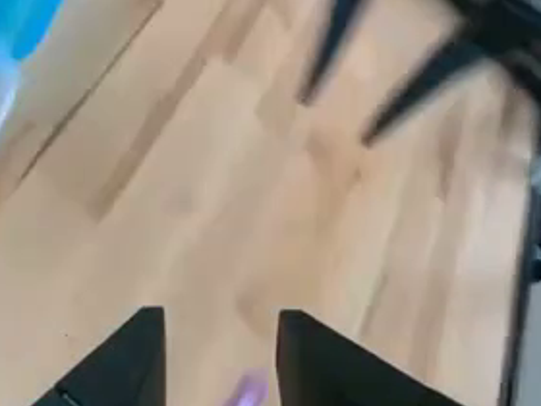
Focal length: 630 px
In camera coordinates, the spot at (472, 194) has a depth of 0.577 meters.
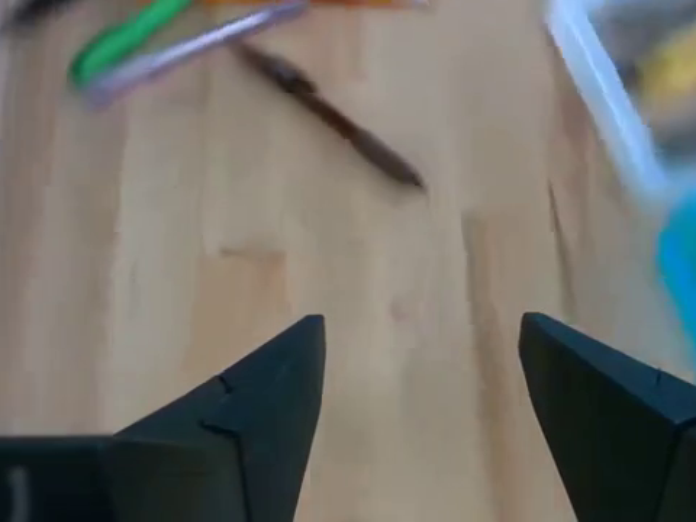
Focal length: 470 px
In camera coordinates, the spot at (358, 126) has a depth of 0.237 meters.
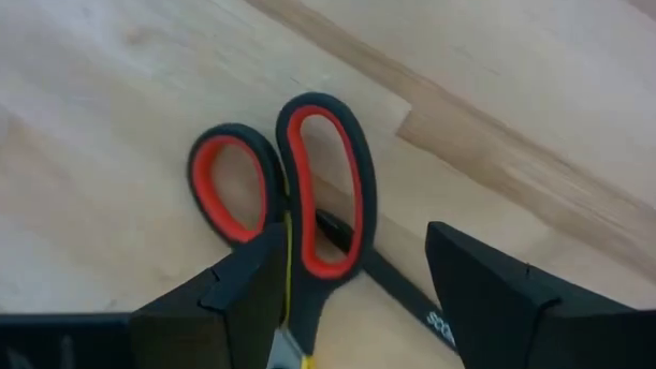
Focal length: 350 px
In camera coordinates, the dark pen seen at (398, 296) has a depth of 0.133 meters.
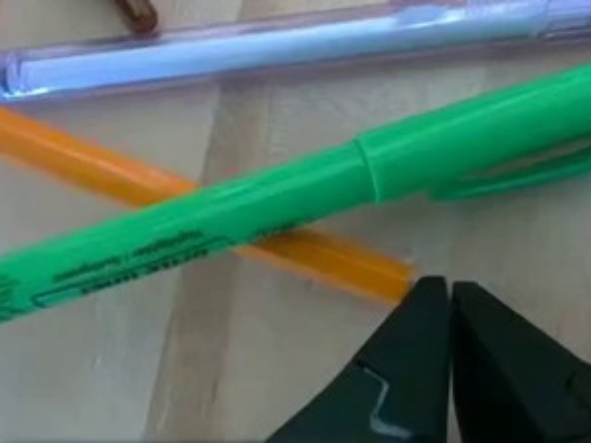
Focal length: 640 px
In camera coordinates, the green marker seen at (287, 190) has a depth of 0.108 meters.
